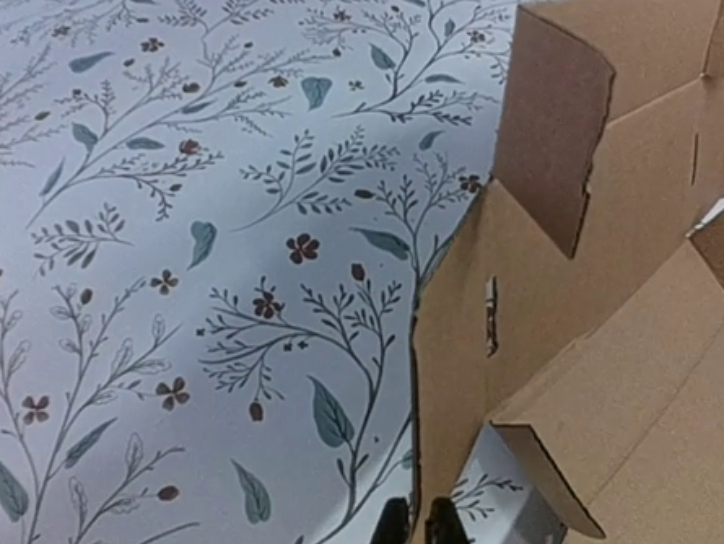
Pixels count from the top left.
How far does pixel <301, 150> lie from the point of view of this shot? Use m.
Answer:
The depth is 0.30 m.
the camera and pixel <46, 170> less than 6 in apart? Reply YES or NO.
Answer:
NO
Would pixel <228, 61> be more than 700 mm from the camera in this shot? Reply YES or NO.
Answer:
NO
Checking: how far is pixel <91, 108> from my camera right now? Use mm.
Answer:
Maybe 304 mm.
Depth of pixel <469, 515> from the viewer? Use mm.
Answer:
Maybe 206 mm.
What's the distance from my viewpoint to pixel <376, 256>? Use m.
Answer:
Around 0.27 m.
